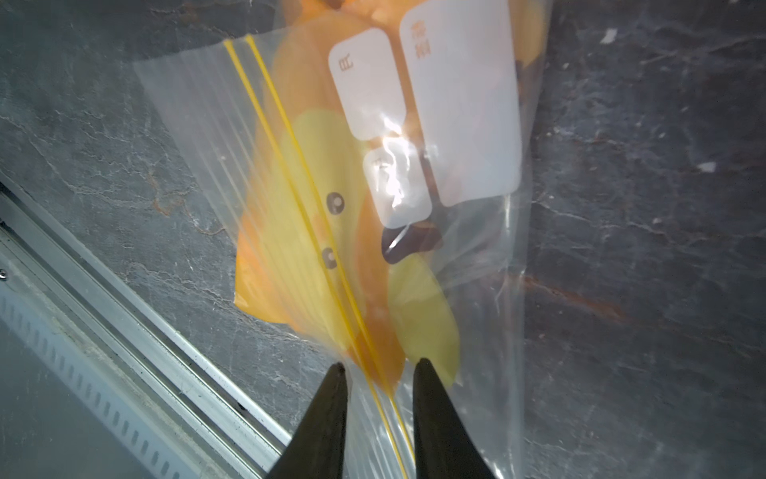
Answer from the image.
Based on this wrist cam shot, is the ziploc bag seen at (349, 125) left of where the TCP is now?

yes

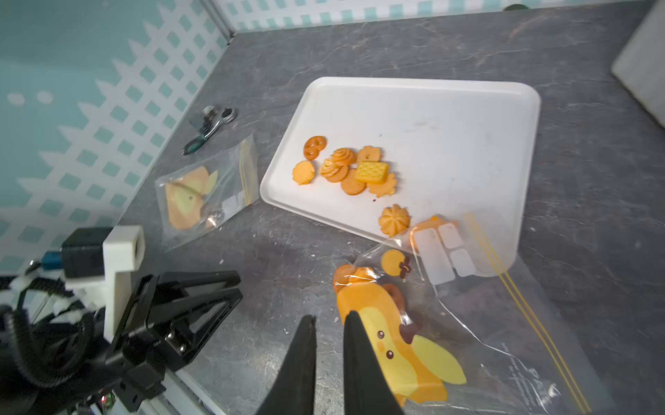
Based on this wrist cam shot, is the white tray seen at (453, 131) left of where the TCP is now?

no

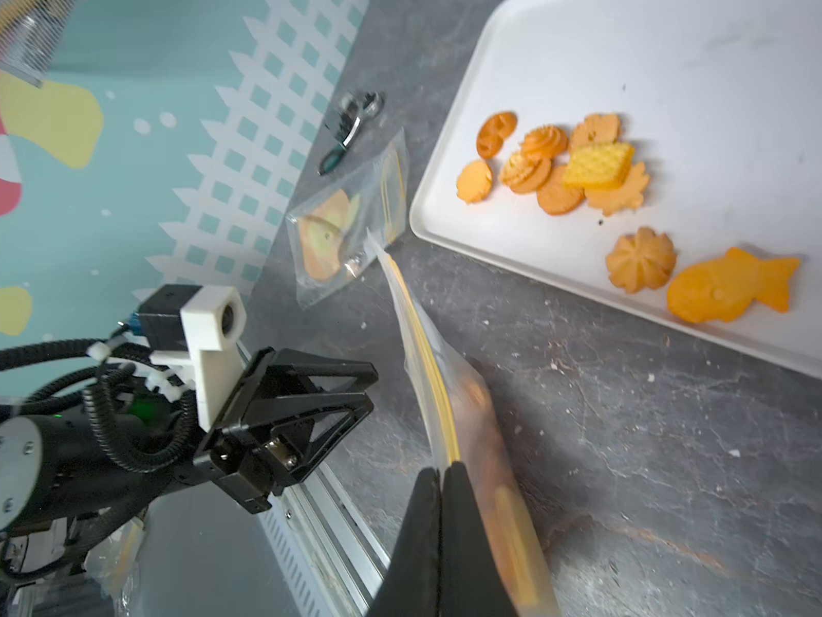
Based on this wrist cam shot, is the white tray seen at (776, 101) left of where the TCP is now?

no

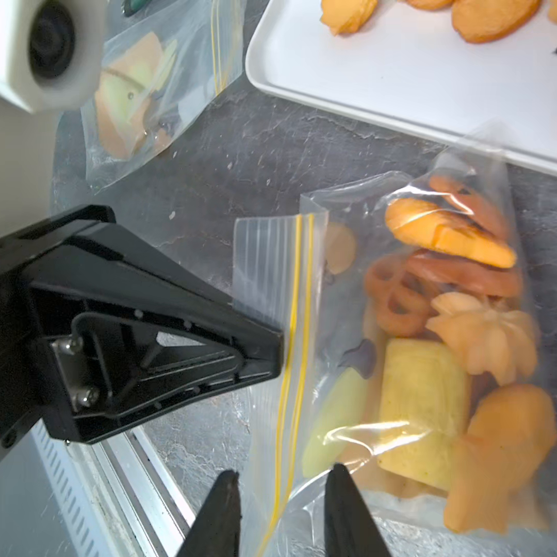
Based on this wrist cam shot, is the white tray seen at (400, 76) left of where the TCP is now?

no

